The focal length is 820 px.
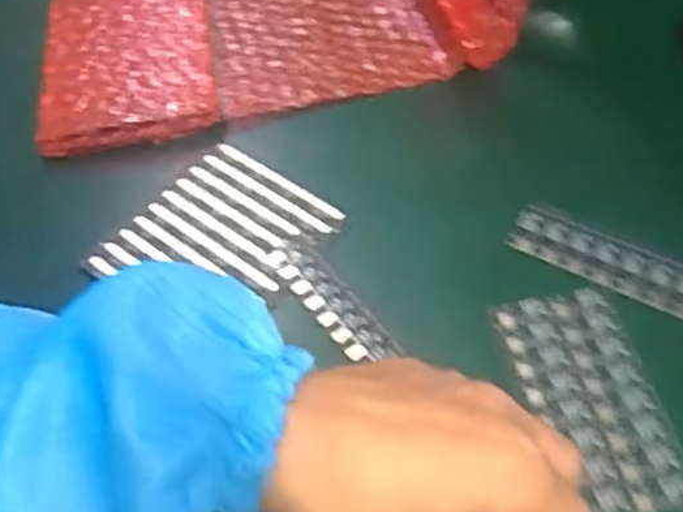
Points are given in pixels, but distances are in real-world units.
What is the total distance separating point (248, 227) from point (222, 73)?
0.336ft

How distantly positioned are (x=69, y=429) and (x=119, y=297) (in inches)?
1.67

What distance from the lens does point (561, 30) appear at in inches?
17.88

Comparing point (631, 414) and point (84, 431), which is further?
point (631, 414)

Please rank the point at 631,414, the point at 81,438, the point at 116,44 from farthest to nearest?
the point at 116,44 > the point at 631,414 > the point at 81,438

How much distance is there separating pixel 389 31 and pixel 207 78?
11.1cm

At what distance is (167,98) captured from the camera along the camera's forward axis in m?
0.418

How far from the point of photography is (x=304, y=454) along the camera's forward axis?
0.804 ft

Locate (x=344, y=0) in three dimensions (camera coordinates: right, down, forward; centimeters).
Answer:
(0.2, -15.4, 48.2)

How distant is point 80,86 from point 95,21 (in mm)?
51

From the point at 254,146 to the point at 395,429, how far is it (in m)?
0.214

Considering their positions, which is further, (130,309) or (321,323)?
(321,323)

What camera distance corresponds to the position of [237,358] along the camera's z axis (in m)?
0.258

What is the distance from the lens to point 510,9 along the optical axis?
434mm

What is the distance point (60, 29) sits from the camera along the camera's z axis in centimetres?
45.4

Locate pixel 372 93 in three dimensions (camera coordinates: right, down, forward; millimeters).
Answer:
(16, -89, 443)

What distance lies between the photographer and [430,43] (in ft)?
1.501

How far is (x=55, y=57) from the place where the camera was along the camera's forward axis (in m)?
0.443

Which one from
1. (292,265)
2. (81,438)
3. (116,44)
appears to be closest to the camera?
(81,438)

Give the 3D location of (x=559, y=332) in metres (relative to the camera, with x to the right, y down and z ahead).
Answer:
(0.093, 0.032, 0.361)

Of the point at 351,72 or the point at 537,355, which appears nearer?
the point at 537,355

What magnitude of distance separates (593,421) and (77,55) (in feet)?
1.059

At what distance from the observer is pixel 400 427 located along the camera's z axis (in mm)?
253
